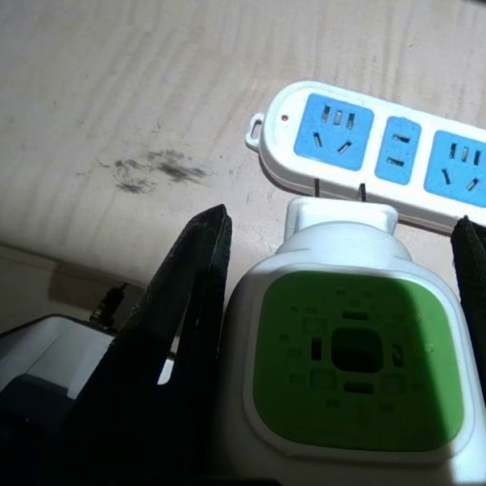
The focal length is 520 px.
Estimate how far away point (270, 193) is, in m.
0.275
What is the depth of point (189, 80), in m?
0.290
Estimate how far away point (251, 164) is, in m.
0.280
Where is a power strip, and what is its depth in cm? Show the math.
Position in the image: (347, 145)
Edges: (408, 222), (438, 117)
Span in the image = √((438 − 408)² + (222 − 117)²) = 109 px
True span ≈ 5.6 cm
Depth = focal length × true span / span in the image = 520 × 5.6 / 109 = 26.7 cm
